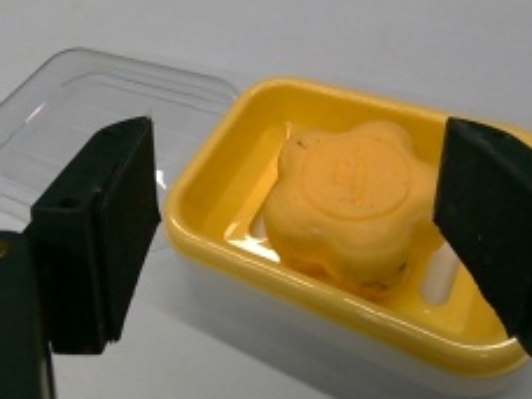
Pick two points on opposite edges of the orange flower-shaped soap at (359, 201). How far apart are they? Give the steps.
True span ≈ 5.1 cm
Edges: (278, 168), (417, 225)
Apparent span = √((417 - 278)² + (225 - 168)²) = 150 px
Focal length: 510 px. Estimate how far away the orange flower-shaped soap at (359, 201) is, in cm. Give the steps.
Depth = focal length × true span / apparent span = 510 × 5.1 / 150 = 17.3 cm
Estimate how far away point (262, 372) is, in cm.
17.7
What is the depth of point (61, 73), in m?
0.31
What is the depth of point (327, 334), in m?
0.17
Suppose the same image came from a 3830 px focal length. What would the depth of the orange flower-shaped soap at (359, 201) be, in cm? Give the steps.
Depth = focal length × true span / apparent span = 3830 × 5.1 / 150 = 130.2 cm
